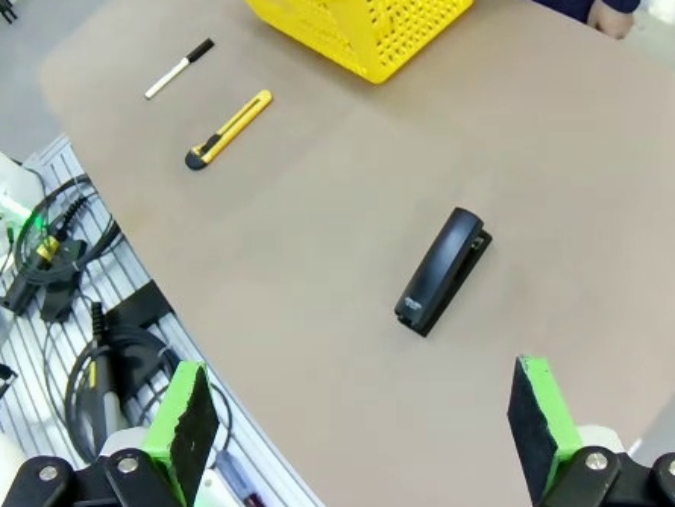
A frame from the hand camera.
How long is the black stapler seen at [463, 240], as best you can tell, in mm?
116
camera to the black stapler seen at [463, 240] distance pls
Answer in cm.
48.2
